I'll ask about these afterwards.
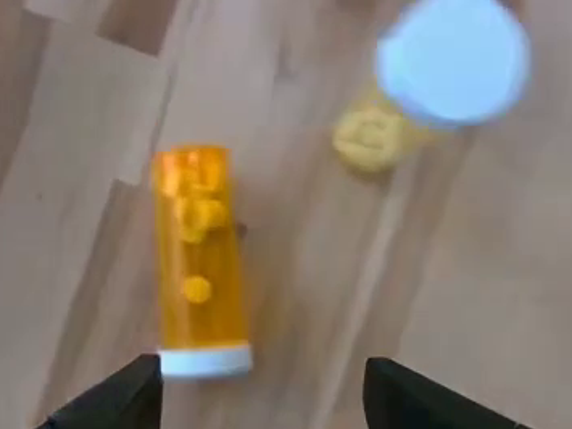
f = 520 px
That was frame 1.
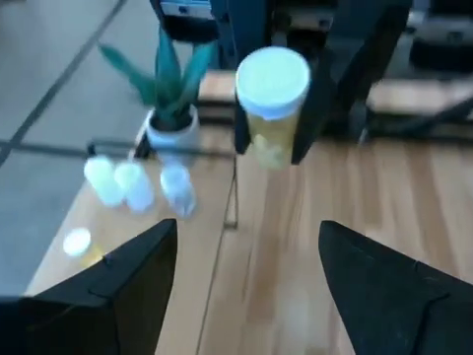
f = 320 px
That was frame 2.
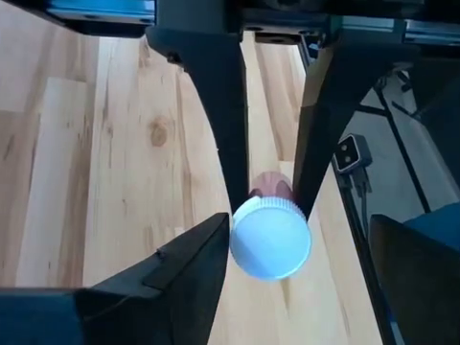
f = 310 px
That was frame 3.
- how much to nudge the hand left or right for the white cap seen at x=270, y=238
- left: 12mm
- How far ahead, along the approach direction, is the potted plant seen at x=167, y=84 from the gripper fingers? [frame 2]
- 421mm
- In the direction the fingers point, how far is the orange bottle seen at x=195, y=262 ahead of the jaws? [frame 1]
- 38mm
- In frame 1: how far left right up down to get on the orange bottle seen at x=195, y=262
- left: 18mm; up: 15mm
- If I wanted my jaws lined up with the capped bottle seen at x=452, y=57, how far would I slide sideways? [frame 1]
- right: 33mm
